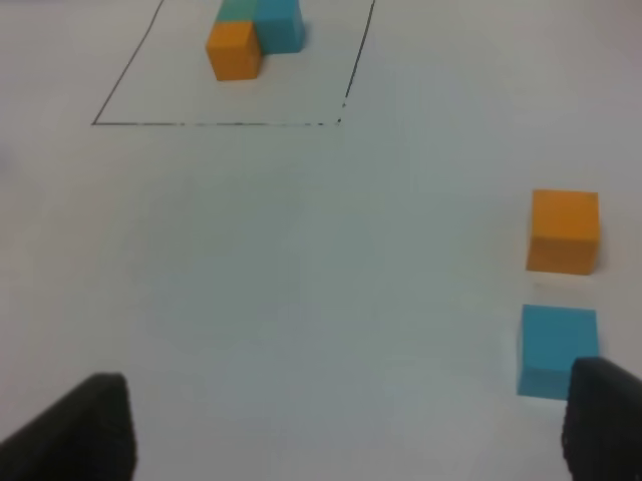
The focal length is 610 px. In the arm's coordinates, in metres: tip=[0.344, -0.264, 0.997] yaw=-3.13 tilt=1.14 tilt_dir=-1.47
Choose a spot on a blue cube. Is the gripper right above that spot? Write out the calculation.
Blue cube: at (557, 349)
Going straight down, the gripper lands: below the image
Offset right in the image: about 0.094 m
Offset up in the image: about 0.118 m
Image right, in the arm's axes = (cos(yaw), sin(yaw)) = (cos(-3.13), sin(-3.13)) = (-1.000, -0.012)
Image up, in the arm's axes = (-sin(yaw), cos(yaw)) = (0.012, -1.000)
Move = offset right * image right + offset up * image up = 0.094 * (-1.000, -0.012) + 0.118 * (0.012, -1.000) = (-0.093, -0.119) m
Goal = tip + move = (0.344, -0.264) + (-0.093, -0.119) = (0.251, -0.383) m
Length of the move = sqrt((-0.093)^2 + (-0.119)^2) = 0.151 m
Lined up (within 0.02 m)? 0.151 >= 0.02, so no
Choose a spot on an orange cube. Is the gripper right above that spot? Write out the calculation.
Orange cube: at (564, 229)
Going straight down, the gripper lands: below the image
Offset right in the image: about 0.117 m
Offset up in the image: about 0.192 m
Image right, in the arm's axes = (cos(yaw), sin(yaw)) = (cos(-3.13), sin(-3.13)) = (-1.000, -0.012)
Image up, in the arm's axes = (-sin(yaw), cos(yaw)) = (0.012, -1.000)
Move = offset right * image right + offset up * image up = 0.117 * (-1.000, -0.012) + 0.192 * (0.012, -1.000) = (-0.115, -0.193) m
Goal = tip + move = (0.344, -0.264) + (-0.115, -0.193) = (0.229, -0.457) m
Length of the move = sqrt((-0.115)^2 + (-0.193)^2) = 0.225 m
Lined up (within 0.02 m)? 0.225 >= 0.02, so no
